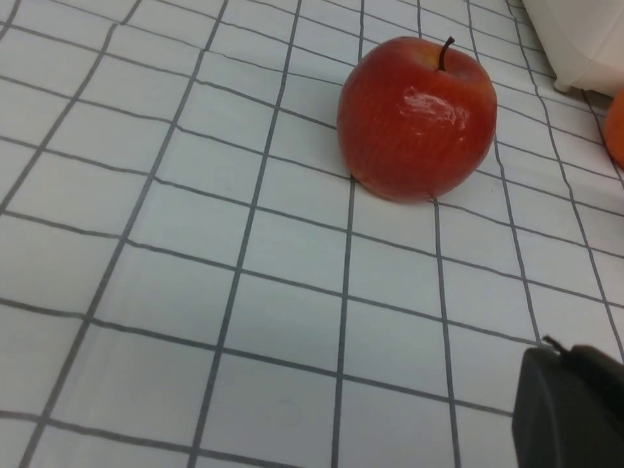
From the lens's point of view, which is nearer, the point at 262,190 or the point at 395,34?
the point at 262,190

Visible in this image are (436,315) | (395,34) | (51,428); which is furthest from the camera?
(395,34)

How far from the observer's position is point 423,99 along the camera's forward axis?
25.2 centimetres

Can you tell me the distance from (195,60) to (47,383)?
21.1 cm

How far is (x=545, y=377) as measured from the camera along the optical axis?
0.10 metres

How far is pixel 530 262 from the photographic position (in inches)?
12.02

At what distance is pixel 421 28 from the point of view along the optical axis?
1.545 ft

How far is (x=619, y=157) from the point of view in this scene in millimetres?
393

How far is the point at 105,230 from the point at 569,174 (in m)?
0.29

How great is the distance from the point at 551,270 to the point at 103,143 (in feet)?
0.76

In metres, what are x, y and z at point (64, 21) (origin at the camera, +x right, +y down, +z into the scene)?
(-0.134, -0.116, 0.327)

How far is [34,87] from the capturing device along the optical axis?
281 mm

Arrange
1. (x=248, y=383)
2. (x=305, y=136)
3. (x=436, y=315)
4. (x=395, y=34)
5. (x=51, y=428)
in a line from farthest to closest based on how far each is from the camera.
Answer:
(x=395, y=34), (x=305, y=136), (x=436, y=315), (x=248, y=383), (x=51, y=428)

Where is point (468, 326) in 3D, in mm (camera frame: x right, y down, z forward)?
(71, 42, 262)

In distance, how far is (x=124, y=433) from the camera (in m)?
0.18

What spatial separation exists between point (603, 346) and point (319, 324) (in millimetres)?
141

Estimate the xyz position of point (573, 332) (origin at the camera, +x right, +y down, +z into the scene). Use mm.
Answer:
(125, 47, 276)

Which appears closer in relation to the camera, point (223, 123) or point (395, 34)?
point (223, 123)

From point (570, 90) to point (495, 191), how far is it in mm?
179

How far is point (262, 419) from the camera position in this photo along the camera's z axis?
0.667 feet

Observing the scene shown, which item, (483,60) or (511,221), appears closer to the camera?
(511,221)

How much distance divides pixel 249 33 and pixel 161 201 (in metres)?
0.17

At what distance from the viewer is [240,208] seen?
270 mm
